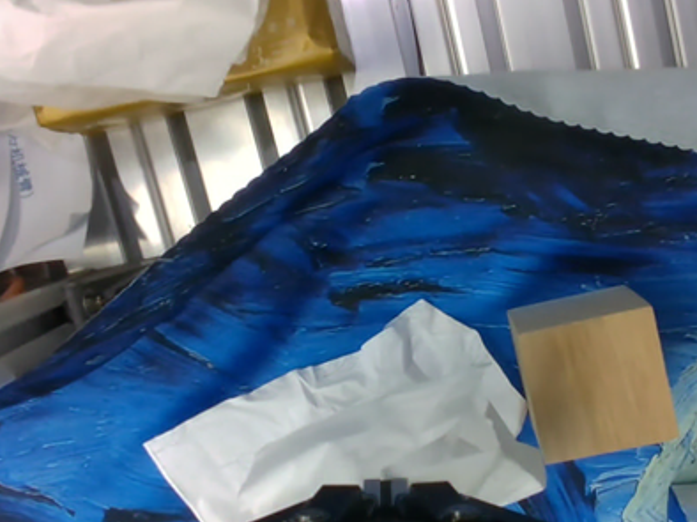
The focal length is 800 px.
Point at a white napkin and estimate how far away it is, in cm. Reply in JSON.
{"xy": [358, 418], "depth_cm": 39.6}
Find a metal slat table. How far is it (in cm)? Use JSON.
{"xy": [627, 15], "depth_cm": 37.9}
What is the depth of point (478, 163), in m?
0.39
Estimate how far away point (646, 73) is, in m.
0.36
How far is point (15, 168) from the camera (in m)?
0.39
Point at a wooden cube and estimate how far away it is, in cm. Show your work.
Position in the image: (589, 379)
Endpoints: (525, 389), (665, 358)
Size in the image = sqrt((665 - 525)**2 + (389 - 358)**2) = 143 px
Physical size ~ 6.1 cm
Distance = focal length * physical size / size in the image = 800 * 6.1 / 143 = 34.1 cm
